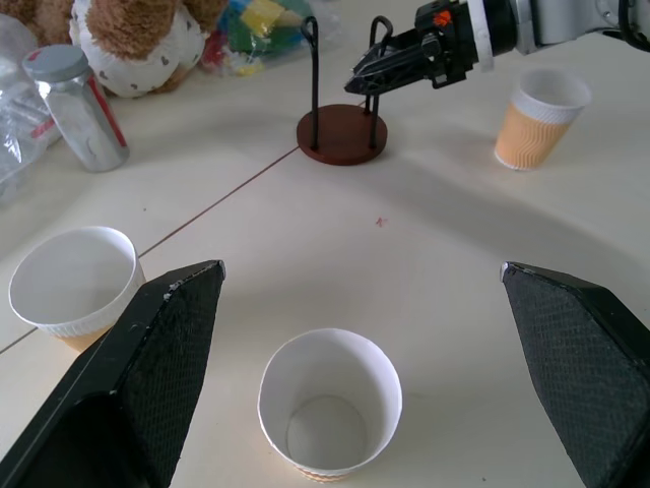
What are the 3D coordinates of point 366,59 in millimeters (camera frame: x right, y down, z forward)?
(35, -156, 336)

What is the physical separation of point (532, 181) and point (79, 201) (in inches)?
17.59

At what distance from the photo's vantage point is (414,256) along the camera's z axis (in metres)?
0.35

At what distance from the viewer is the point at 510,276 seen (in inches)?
3.83

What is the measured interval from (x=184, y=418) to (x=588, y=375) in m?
0.07

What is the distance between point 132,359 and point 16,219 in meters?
0.39

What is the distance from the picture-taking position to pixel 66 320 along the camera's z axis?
0.770ft

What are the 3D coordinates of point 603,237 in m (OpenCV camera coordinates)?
(0.259, -0.007, 0.369)

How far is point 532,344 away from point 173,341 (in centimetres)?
7.5

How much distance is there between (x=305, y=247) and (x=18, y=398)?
0.23 metres

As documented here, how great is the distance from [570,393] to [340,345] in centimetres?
15.3

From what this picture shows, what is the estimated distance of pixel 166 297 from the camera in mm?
72

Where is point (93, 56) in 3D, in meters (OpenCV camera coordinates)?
(-0.230, -0.188, 0.397)

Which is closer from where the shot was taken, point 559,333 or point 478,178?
point 559,333

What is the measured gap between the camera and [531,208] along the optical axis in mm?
387

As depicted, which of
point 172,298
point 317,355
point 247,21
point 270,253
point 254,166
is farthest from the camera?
point 247,21

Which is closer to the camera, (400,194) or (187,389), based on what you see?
(187,389)

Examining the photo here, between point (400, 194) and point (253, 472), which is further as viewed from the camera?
point (400, 194)

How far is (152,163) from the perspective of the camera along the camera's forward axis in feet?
1.34

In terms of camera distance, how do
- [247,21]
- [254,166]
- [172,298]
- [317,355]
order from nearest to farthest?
[172,298], [317,355], [254,166], [247,21]

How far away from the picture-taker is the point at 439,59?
0.30 metres

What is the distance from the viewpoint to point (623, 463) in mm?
63

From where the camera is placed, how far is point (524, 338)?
0.302 feet
